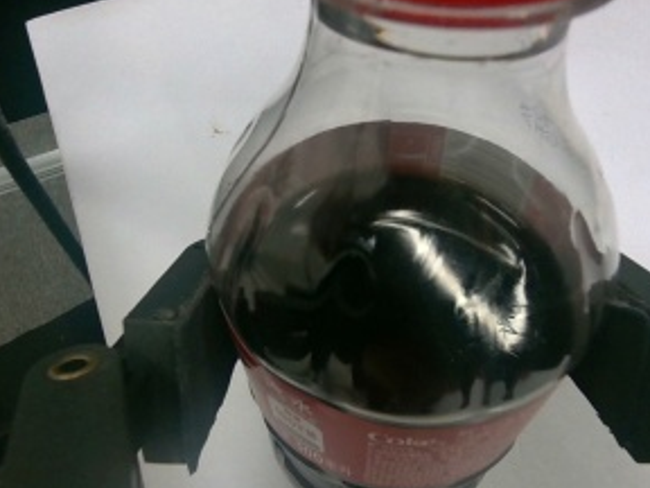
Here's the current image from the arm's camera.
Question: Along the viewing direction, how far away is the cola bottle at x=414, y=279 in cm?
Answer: approx. 6.9cm

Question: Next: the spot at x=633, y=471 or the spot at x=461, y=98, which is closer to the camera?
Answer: the spot at x=461, y=98

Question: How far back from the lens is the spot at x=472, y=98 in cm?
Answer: approx. 6.2cm

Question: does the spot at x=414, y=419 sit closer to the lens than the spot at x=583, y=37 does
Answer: yes

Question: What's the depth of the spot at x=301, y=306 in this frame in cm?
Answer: approx. 7.3cm

